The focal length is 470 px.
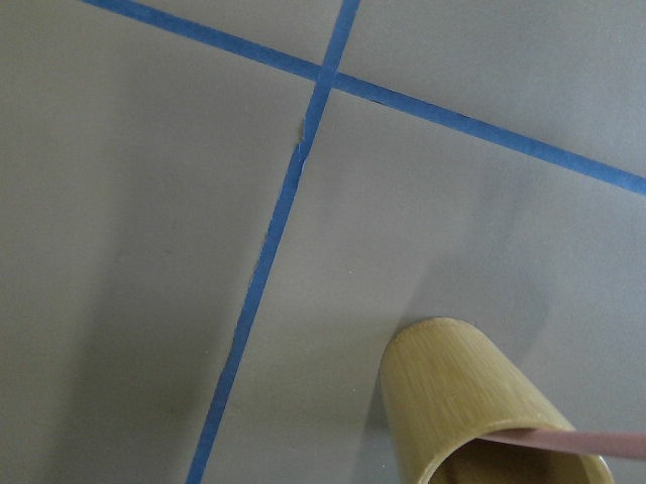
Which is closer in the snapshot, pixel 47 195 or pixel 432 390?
pixel 432 390

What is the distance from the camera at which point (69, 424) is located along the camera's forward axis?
1.049ft

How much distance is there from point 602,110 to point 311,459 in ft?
0.978

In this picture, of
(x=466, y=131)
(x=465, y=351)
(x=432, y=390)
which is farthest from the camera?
(x=466, y=131)

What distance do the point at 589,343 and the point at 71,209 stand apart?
0.352 meters

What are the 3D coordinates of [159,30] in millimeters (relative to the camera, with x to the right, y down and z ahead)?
(-101, -129, 287)

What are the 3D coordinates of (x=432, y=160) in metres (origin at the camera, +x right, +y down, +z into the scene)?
(0.069, -0.051, 0.296)

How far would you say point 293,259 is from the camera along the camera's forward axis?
12.01 inches

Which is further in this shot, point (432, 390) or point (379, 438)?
point (379, 438)

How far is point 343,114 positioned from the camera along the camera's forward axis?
29.3cm

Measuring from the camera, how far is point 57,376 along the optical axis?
1.035ft

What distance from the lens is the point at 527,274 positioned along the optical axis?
0.305 meters

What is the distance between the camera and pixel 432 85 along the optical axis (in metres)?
0.290

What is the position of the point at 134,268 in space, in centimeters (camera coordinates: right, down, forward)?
(-12.4, 1.9, 30.6)

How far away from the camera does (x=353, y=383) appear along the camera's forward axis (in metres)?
0.315

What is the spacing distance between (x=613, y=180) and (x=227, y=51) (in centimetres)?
25.7

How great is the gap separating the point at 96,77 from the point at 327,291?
0.653ft

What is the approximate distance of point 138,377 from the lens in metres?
0.315

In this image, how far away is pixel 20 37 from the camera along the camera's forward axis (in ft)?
0.944

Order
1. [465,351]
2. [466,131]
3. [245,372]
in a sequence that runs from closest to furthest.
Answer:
[465,351]
[466,131]
[245,372]

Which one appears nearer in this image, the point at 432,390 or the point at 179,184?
the point at 432,390

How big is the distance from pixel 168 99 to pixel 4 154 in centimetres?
11.2

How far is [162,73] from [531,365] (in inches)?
12.04
